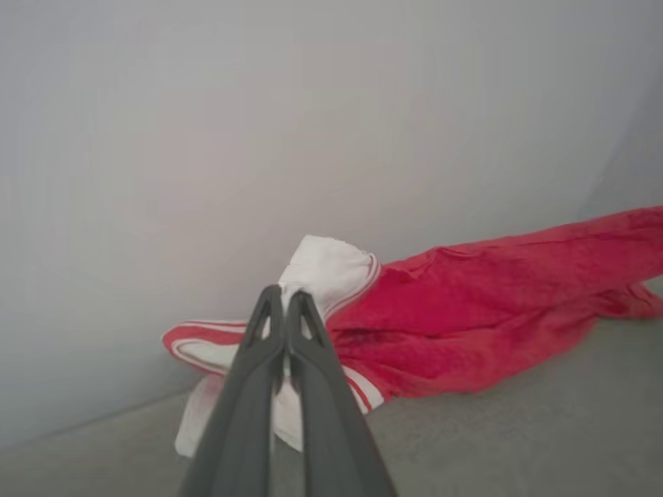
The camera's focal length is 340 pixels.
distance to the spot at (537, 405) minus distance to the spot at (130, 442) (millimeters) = 32
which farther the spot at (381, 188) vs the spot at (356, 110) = spot at (381, 188)
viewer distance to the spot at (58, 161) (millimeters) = 205
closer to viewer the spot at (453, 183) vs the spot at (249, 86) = spot at (249, 86)
